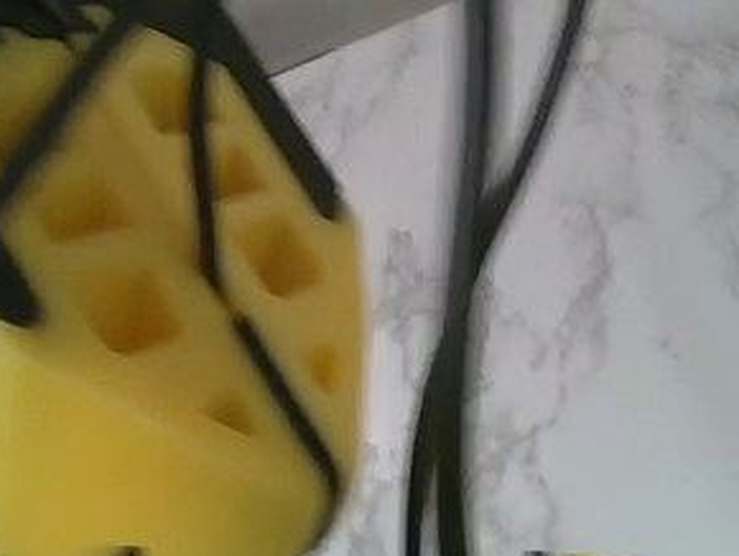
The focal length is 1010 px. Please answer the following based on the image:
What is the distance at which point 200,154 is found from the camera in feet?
0.383

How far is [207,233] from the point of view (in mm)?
113

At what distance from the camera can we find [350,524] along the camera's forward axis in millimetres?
425

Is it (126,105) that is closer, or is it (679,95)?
(126,105)

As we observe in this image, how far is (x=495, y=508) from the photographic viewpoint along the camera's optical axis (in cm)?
40.4

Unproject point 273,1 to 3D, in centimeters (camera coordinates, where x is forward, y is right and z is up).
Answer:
(65.5, -6.3, 18.4)

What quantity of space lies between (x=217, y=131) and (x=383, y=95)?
45.8 cm

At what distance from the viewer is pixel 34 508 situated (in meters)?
0.104

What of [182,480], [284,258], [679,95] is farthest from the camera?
[679,95]

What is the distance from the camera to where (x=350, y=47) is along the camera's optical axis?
2.003 feet

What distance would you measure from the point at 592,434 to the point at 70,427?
1.089ft

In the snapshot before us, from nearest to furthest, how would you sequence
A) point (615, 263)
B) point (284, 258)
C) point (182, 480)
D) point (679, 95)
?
point (182, 480) < point (284, 258) < point (615, 263) < point (679, 95)

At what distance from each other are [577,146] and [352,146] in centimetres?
12.9

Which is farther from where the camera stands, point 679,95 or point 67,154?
point 679,95

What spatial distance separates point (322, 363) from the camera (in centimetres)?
11.7

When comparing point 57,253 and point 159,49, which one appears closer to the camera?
point 57,253

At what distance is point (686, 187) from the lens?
1.487 ft

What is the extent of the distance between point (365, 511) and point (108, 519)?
33.2 cm

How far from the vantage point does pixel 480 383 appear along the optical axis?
0.439 metres

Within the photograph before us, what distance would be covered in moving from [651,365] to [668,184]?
93mm

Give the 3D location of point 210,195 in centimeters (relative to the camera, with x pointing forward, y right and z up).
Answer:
(11.5, -1.8, 1.0)

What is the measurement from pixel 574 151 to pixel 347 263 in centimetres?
38.4

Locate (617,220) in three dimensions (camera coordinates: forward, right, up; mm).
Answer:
(459, 112, 27)
